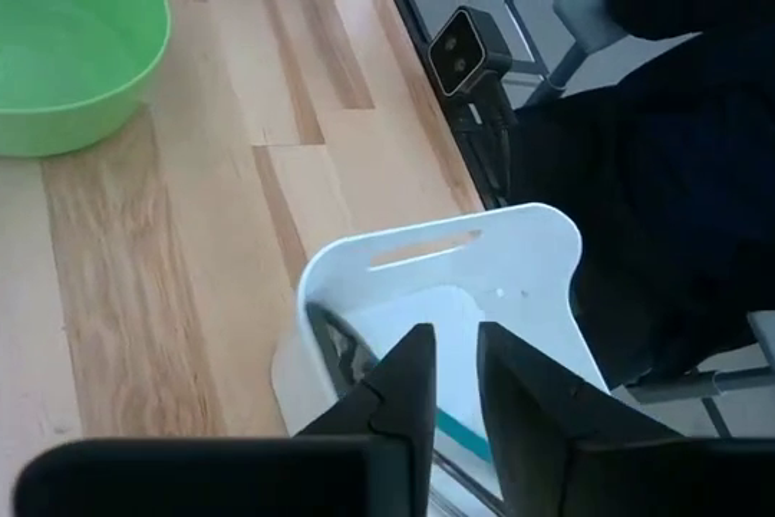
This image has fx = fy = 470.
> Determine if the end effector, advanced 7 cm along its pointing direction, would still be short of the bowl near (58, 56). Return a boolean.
true
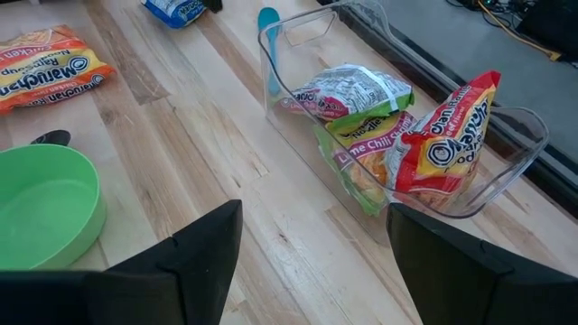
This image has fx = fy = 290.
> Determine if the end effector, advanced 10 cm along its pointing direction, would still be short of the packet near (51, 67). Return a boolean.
true
